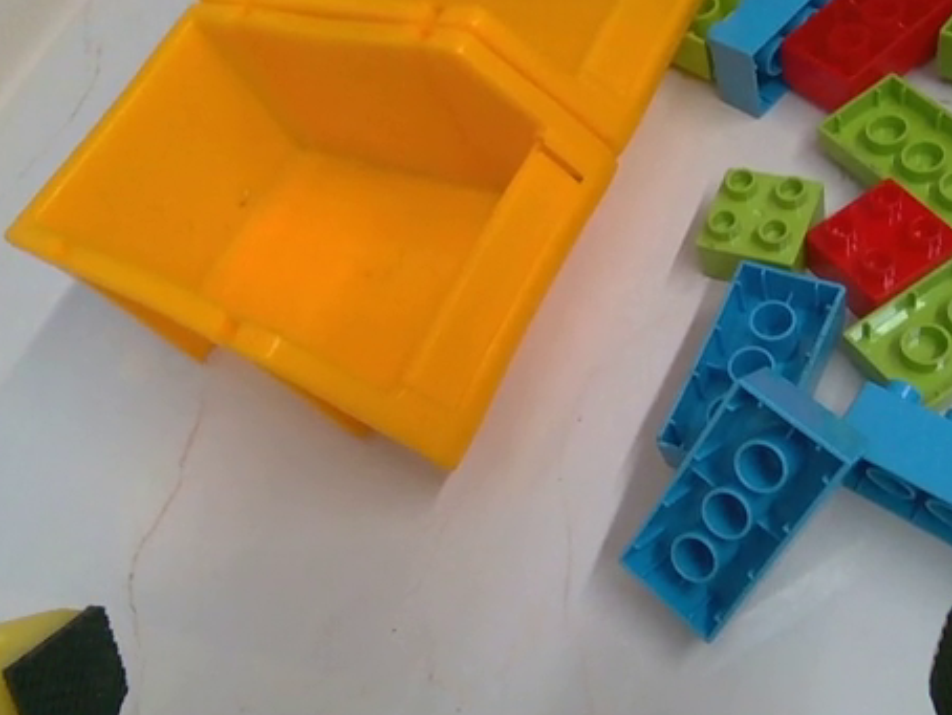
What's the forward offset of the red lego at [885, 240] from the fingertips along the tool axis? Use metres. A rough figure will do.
0.16
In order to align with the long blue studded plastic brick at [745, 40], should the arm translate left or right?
right
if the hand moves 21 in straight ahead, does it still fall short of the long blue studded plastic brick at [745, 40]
No.
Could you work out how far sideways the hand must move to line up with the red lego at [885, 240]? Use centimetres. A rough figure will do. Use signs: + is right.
11
